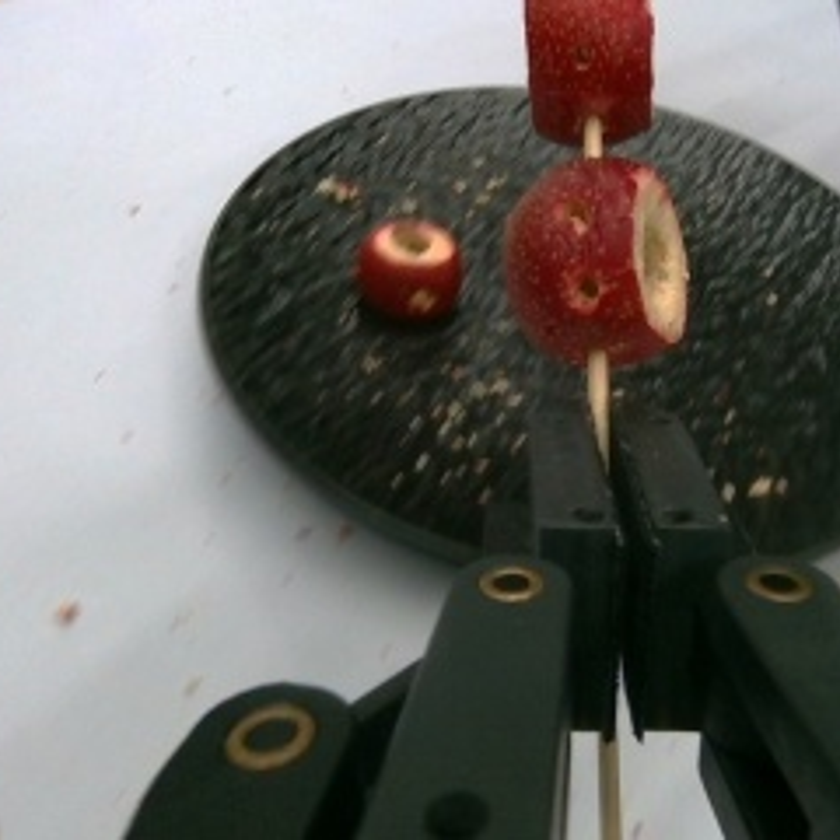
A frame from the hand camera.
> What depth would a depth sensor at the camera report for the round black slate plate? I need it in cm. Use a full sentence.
The distance between the lens and the round black slate plate is 21.0 cm.
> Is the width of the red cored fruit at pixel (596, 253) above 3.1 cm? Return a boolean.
False
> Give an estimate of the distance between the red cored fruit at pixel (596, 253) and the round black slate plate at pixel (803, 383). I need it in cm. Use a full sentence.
The straight-line distance between the red cored fruit at pixel (596, 253) and the round black slate plate at pixel (803, 383) is 14.6 cm.
